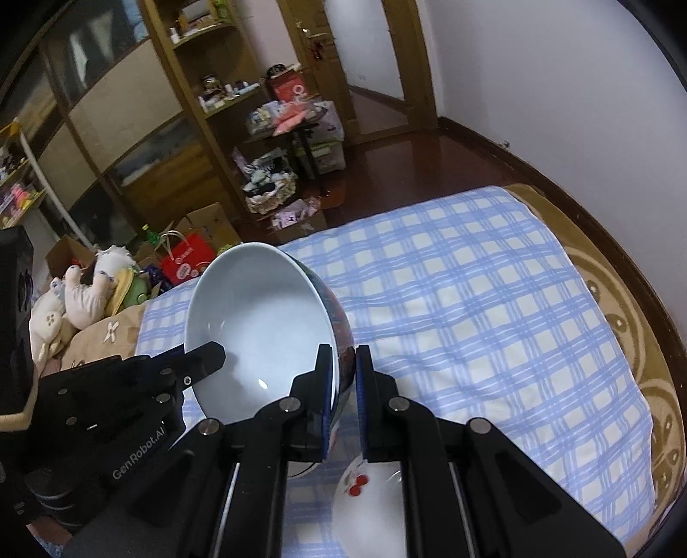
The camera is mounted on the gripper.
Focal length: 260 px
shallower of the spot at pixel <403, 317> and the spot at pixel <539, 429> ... The spot at pixel <539, 429>
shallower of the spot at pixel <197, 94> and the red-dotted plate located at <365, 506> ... The red-dotted plate located at <365, 506>
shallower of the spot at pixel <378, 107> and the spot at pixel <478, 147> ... The spot at pixel <478, 147>
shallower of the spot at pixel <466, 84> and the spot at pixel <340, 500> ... The spot at pixel <340, 500>
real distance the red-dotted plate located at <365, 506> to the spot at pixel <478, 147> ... 1.947m
